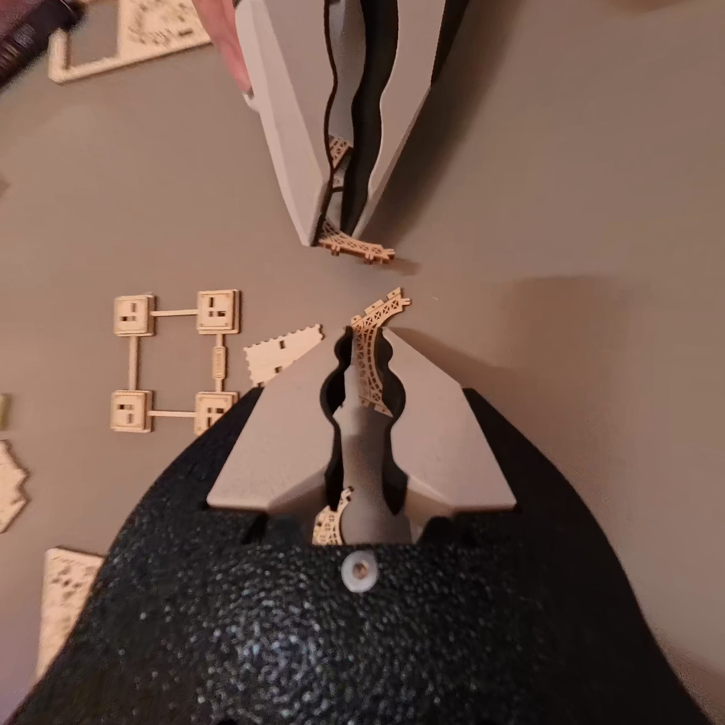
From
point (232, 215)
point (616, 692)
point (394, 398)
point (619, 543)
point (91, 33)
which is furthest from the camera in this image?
point (91, 33)

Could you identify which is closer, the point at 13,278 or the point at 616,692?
the point at 616,692

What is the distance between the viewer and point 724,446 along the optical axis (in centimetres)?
12.6

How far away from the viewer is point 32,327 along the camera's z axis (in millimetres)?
210

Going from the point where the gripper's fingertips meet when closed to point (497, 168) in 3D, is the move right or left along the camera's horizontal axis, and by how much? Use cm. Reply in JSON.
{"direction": "right", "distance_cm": 6.7}

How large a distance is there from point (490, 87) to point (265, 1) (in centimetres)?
12.5

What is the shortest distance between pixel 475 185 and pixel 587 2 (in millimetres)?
98

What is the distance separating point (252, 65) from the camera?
9.0 centimetres

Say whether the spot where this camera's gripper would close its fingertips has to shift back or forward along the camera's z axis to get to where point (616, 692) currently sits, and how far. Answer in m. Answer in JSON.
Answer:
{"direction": "back", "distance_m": 0.114}

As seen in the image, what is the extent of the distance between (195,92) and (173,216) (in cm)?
7.8

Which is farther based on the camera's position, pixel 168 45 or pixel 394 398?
pixel 168 45

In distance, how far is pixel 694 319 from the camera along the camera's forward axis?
131 millimetres

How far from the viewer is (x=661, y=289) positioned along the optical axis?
0.13m

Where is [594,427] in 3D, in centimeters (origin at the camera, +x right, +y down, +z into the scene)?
(10.5, 2.9, 13.7)

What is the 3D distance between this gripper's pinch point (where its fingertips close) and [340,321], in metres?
0.02

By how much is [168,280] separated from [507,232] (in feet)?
0.64

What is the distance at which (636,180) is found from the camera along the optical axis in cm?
13.8

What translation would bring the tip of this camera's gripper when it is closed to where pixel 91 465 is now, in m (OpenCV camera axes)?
(-0.174, 0.080, 0.043)

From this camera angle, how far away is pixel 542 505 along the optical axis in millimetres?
64

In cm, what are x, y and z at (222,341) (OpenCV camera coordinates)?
(-8.2, -1.2, 17.7)

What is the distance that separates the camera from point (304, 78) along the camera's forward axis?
8.9 centimetres

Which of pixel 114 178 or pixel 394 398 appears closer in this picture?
pixel 394 398

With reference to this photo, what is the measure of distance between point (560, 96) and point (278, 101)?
0.14 metres

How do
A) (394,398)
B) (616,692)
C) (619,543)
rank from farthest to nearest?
(619,543) → (394,398) → (616,692)

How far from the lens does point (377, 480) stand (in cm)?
15.7

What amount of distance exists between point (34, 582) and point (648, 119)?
43.5cm

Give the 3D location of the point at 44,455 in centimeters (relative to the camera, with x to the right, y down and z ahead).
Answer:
(-21.3, 6.3, 20.4)
